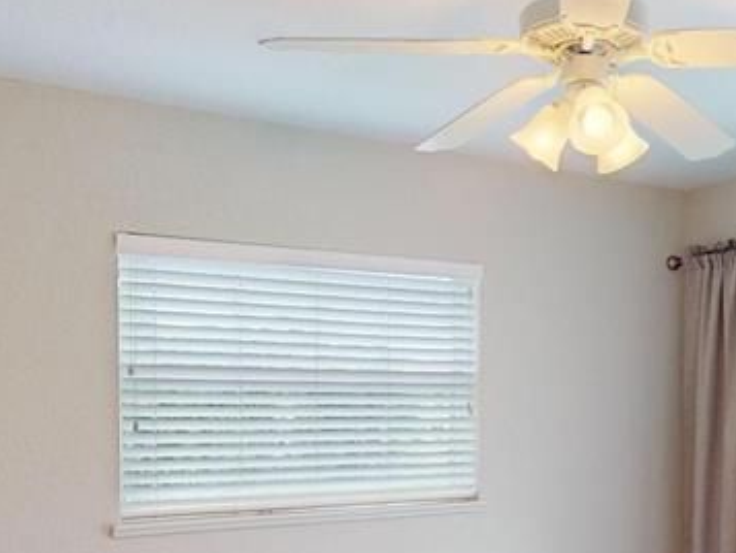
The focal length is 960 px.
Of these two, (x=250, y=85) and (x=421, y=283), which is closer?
(x=250, y=85)

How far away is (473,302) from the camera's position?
12.3 feet

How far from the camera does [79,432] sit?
317cm

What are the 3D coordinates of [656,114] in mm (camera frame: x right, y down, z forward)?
(660, -365, 2157)

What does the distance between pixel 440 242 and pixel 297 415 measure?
0.85 metres

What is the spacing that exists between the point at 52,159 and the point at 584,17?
1977mm

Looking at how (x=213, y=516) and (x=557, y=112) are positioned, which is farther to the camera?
(x=213, y=516)

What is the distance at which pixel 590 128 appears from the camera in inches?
76.2

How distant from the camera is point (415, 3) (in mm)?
2404

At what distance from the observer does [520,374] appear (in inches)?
150

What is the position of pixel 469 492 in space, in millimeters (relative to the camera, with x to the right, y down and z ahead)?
(400, 846, 3676)

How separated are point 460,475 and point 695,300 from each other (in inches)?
51.4

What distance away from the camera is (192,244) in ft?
11.0

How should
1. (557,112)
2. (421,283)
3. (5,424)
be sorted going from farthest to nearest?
(421,283) > (5,424) > (557,112)

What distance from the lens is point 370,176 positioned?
364 centimetres

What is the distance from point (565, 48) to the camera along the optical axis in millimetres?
1941

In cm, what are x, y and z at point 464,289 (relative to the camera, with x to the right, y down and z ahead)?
(39, 6, 376)

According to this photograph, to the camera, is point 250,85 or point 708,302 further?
point 708,302

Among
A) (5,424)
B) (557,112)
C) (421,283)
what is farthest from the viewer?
(421,283)

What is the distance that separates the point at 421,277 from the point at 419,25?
1311mm

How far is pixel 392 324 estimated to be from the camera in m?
3.63

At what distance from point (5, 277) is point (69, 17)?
2.80 feet

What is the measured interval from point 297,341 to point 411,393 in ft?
1.56
